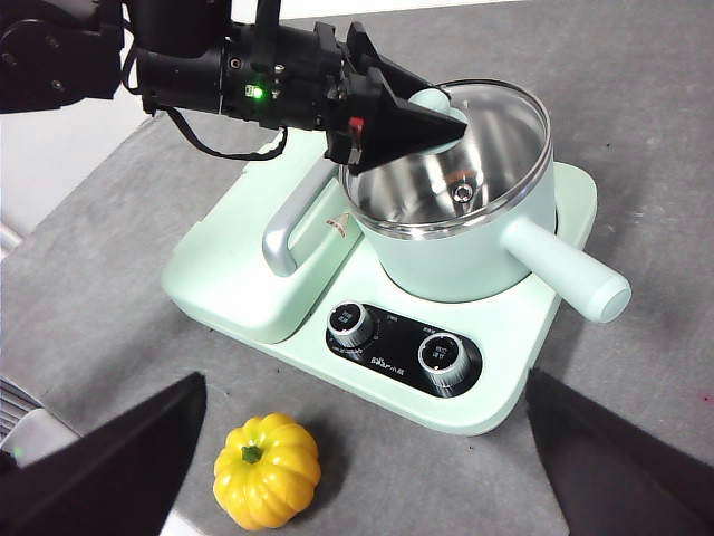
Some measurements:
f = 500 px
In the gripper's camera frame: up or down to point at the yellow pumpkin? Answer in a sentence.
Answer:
Camera frame says down.
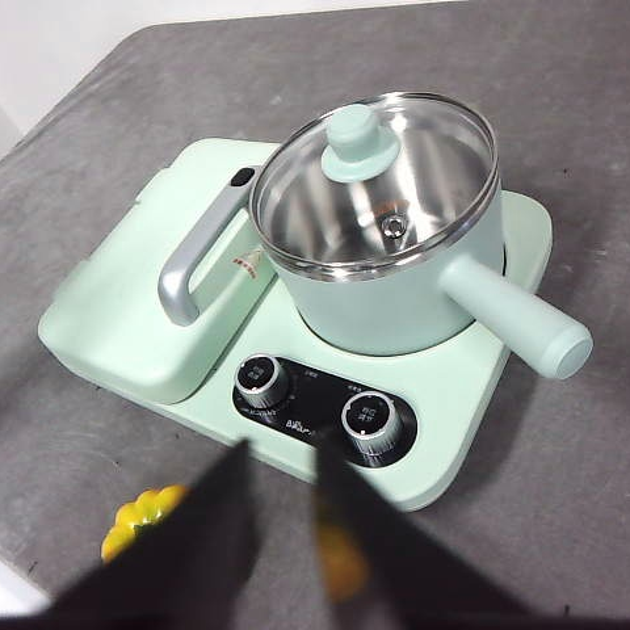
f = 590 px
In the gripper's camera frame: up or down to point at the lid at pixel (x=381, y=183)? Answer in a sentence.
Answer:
Camera frame says up.
